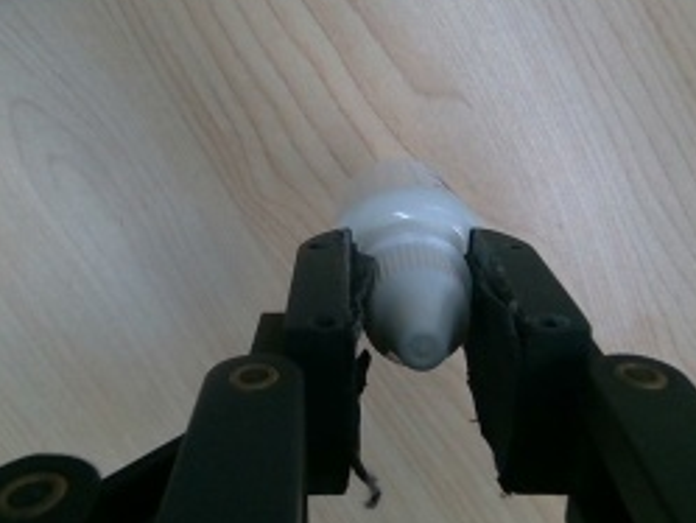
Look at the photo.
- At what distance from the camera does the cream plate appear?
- There isn't a cream plate in this view.
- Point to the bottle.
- (x=409, y=281)
